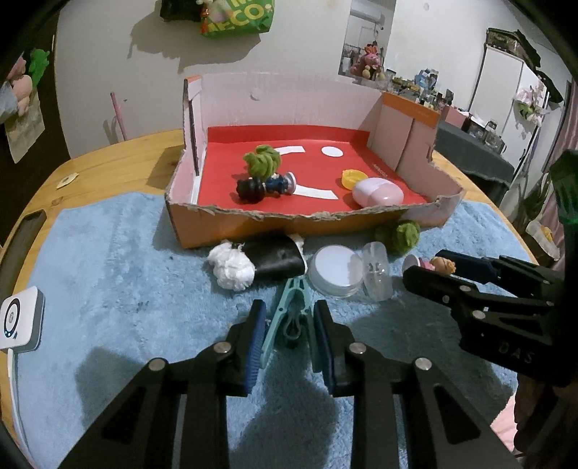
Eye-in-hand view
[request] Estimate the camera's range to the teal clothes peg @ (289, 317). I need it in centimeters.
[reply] 12.3
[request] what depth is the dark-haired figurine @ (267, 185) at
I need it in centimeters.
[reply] 19.4
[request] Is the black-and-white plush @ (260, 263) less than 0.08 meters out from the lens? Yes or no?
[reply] No.
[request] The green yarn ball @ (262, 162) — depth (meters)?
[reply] 0.206
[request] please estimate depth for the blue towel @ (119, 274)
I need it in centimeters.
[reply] 13.1
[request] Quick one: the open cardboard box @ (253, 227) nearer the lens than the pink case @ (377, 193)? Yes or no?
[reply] Yes.
